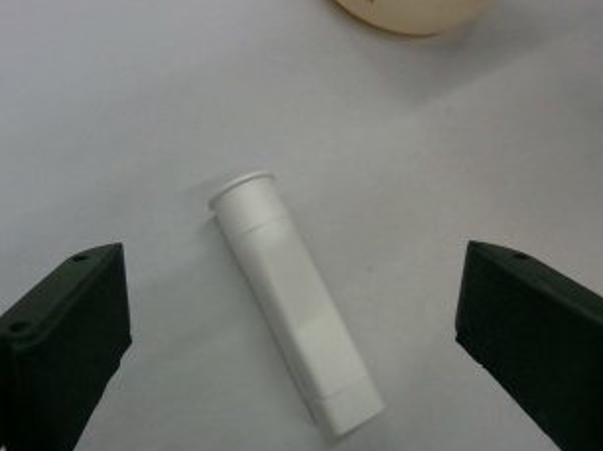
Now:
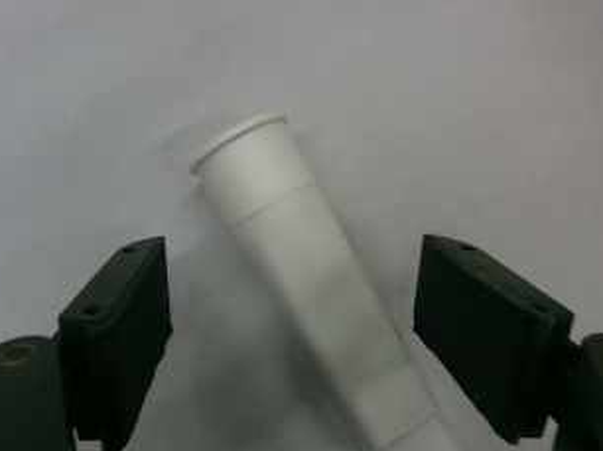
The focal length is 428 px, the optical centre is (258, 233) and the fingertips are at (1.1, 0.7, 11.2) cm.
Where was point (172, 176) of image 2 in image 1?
[191, 212]
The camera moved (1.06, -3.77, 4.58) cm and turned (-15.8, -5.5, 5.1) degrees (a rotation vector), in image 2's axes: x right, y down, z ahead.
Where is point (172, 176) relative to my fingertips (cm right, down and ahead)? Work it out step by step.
Same point in image 1: (191, 212)
Lens distortion: small
Without the rotation = (191, 212) rotated by (15.8, 5.5, -5.1) degrees = (223, 94)
Shift in y = 94 - 176 = -82 px
Pixels from centre = 94 - 233 = -139 px
Depth = (focal length * move down - pixels from centre * move ahead) / shift = (428 * (-3.77) - (-139) * 4.58) / (-82) = (-1613.56 - (-636.62)) / (-82) = -976.94 / (-82) = 11.9 cm
Right of the camera = (x - centre x) * depth / focal length = (172 - 258) * 11.9 / 428 = -2.4 cm
Down from the camera = (y - centre y) * depth / focal length = (176 - 233) * 11.9 / 428 = -1.6 cm
From the fingertips = (right, down, depth) - fingertips = (-2.4, -1.6, 11.9) - (1.1, 0.7, 11.2) = (-3.5, -2.3, 0.7) cm
Is that point where the fingertips would close? no
